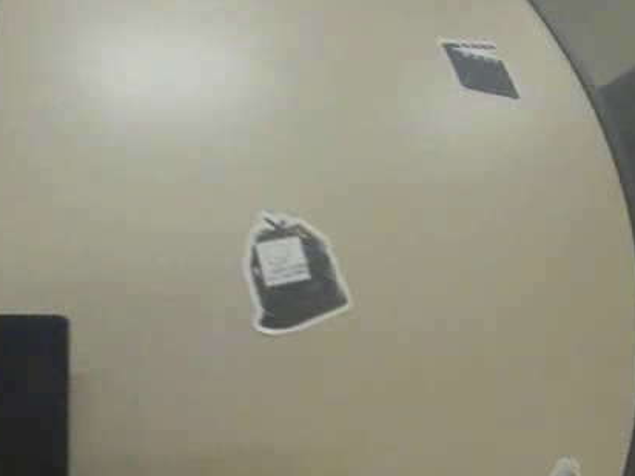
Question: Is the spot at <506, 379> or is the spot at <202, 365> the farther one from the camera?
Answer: spot at <506, 379>

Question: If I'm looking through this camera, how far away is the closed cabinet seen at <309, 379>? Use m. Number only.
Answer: 0.188

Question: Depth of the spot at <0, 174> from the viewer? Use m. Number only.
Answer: 0.175

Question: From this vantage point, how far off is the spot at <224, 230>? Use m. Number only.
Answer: 0.194

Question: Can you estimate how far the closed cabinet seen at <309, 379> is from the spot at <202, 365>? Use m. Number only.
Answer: 0.042

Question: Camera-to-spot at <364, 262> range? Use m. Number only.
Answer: 0.206

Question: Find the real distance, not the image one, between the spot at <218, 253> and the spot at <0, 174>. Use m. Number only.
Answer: 0.096

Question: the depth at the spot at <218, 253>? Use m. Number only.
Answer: 0.190

